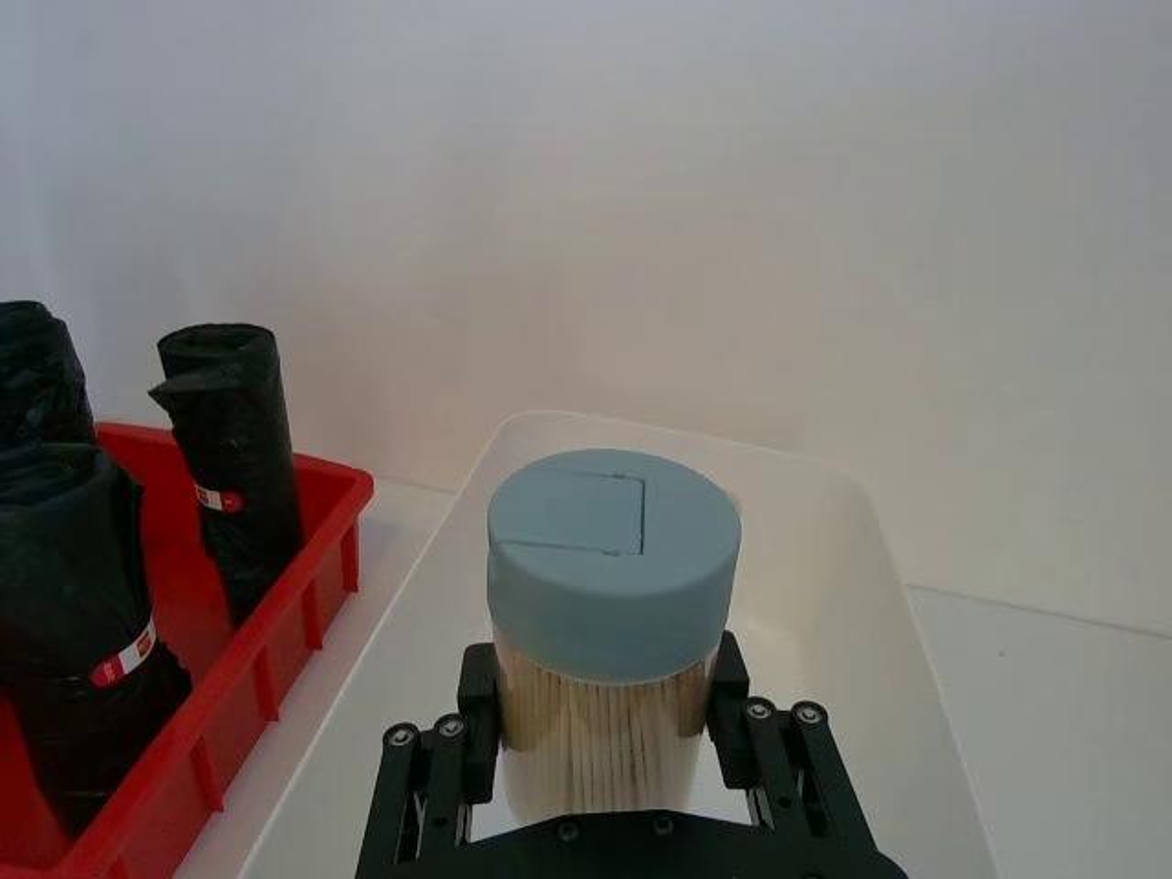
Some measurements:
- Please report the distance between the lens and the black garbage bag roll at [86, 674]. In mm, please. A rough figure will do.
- About 235 mm.
